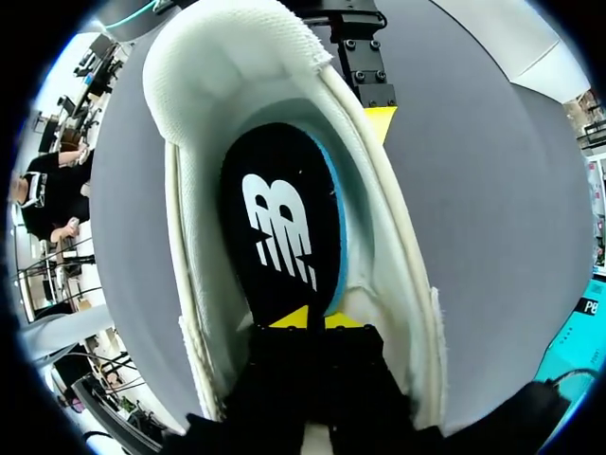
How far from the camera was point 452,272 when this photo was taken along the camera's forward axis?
123 mm

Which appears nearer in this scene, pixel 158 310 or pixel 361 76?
pixel 361 76

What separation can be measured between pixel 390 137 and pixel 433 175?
0.04 metres

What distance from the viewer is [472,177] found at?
0.12m

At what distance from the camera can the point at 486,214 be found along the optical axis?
11.8cm

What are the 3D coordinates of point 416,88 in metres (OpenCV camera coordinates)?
(0.084, -0.122, 0.119)

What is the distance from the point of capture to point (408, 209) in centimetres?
12.5

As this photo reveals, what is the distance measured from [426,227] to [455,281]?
0.168 feet

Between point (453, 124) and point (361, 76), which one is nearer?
point (361, 76)

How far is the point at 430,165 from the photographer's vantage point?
122 mm

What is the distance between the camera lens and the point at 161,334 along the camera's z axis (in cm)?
15.5

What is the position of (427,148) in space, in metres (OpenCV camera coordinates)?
(0.082, -0.063, 0.122)

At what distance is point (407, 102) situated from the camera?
0.12 metres

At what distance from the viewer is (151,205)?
148mm

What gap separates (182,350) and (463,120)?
356 mm

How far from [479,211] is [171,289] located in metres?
0.28

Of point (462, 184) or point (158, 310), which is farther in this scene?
point (158, 310)
